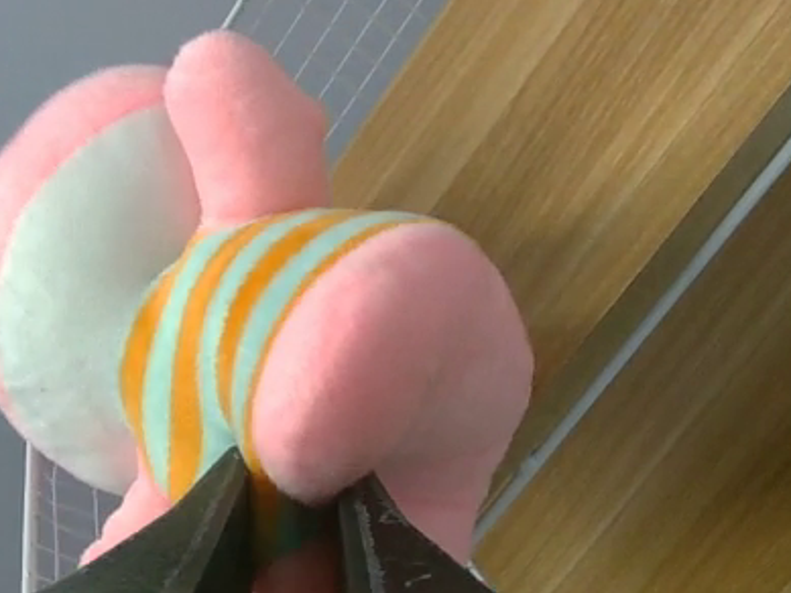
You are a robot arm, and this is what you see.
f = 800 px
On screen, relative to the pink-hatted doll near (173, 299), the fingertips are lower.
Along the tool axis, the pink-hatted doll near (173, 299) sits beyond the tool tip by 2.6 centimetres.
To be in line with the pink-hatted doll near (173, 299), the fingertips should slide 2.4 centimetres left.
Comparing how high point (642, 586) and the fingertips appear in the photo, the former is lower.
